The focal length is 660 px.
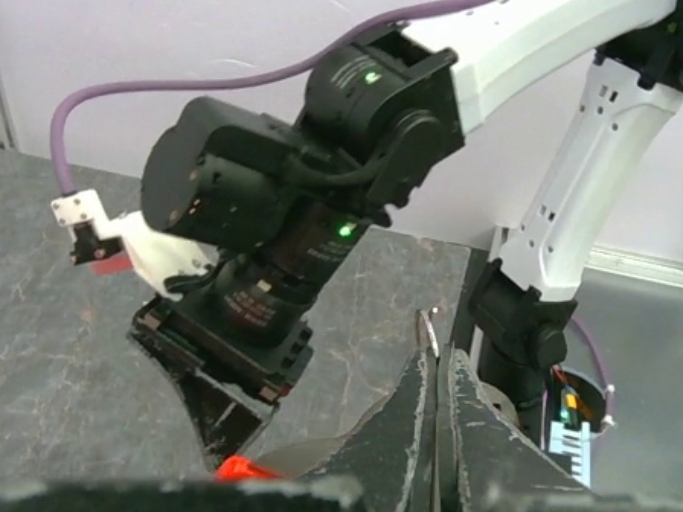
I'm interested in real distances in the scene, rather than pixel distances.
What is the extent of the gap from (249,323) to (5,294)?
452mm

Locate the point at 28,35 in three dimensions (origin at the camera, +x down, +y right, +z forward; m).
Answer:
(-0.289, -0.404, 0.946)

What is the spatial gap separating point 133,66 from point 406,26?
2.089ft

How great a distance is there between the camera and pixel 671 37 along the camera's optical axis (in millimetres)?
423

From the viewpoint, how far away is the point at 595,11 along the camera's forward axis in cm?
38.4

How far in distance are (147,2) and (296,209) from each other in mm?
615

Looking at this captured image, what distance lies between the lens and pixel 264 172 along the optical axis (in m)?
0.344

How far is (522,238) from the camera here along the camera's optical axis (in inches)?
21.36

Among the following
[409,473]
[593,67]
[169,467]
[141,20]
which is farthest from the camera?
[141,20]

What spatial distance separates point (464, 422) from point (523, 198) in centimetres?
80.4

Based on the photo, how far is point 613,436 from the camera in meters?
0.606

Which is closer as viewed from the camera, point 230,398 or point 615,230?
point 230,398

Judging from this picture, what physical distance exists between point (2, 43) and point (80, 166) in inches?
7.31

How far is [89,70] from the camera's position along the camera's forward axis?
0.948m

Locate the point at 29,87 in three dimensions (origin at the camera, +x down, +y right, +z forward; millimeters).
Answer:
(-232, -423, 991)

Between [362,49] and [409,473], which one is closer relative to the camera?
[409,473]

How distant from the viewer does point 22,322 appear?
71.2 cm

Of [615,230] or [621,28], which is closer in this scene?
[621,28]

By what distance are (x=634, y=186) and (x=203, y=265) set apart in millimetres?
596

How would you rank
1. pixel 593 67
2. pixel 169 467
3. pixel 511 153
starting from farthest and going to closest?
pixel 511 153
pixel 169 467
pixel 593 67

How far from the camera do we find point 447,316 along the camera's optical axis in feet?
2.448

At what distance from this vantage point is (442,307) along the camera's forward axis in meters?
0.760

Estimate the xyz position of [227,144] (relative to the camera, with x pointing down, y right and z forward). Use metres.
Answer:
(-0.053, -0.052, 0.327)
